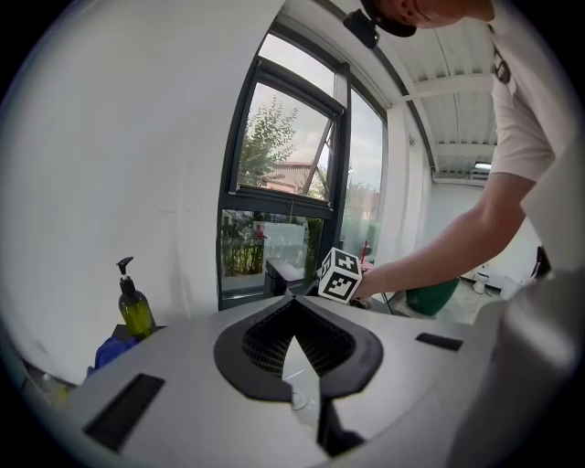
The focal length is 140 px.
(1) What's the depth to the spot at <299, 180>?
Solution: Around 86.3 cm
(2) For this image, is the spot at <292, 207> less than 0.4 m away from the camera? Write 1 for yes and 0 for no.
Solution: 0
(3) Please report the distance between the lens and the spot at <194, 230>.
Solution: Around 31.3 cm
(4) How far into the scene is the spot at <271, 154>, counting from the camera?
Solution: Around 73.2 cm
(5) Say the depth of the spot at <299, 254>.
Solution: Around 106.4 cm
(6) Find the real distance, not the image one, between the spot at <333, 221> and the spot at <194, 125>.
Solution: Around 91.9 cm
